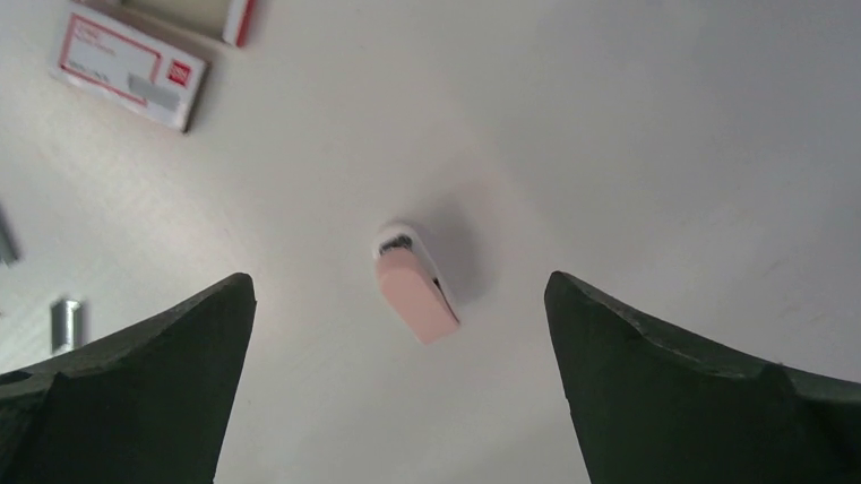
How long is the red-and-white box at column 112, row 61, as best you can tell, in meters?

About 0.068 m

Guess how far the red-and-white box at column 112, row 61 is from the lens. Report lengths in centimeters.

About 23.0 cm

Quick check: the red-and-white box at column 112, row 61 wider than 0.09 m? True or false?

False

